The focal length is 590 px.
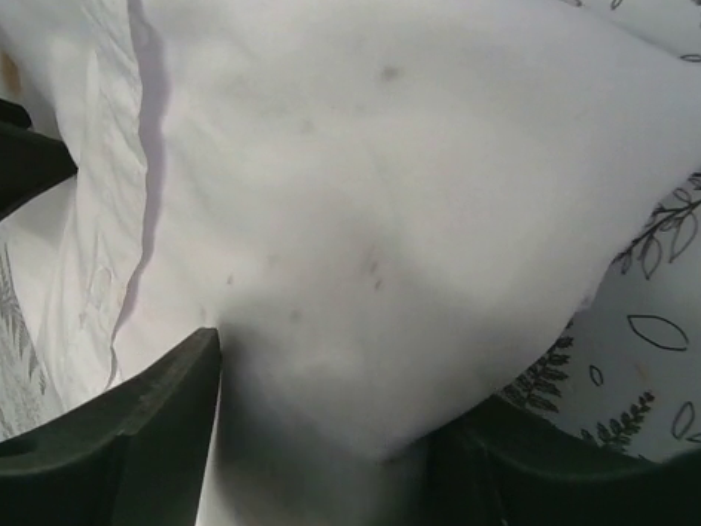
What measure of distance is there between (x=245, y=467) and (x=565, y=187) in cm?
10.0

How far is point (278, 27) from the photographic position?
0.420 ft

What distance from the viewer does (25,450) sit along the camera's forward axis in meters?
0.07

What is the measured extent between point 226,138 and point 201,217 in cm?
2.5

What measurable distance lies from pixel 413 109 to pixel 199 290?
83 mm

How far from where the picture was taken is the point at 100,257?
220 mm

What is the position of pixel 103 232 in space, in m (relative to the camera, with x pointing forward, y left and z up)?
(0.215, 0.094, 0.012)

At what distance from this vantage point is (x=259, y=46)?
0.438 ft

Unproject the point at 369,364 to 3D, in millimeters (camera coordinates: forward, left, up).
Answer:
(119, -4, -21)

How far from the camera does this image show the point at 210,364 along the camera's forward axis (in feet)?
0.43

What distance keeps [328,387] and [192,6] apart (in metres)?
0.10

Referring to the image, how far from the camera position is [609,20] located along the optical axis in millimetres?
107

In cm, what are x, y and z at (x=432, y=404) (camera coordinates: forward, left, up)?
(9.9, -1.4, -2.4)

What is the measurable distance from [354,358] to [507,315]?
0.113 ft

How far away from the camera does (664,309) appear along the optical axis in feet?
0.36

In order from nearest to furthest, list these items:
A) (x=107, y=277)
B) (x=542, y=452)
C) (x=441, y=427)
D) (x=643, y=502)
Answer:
(x=643, y=502), (x=542, y=452), (x=441, y=427), (x=107, y=277)

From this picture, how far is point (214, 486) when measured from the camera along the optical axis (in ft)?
0.51

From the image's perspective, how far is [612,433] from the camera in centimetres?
11.9

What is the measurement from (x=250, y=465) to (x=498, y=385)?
0.07m

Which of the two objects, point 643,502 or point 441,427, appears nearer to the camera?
point 643,502

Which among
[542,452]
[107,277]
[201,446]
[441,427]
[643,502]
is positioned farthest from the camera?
[107,277]

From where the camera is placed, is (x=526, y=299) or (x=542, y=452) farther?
(x=526, y=299)
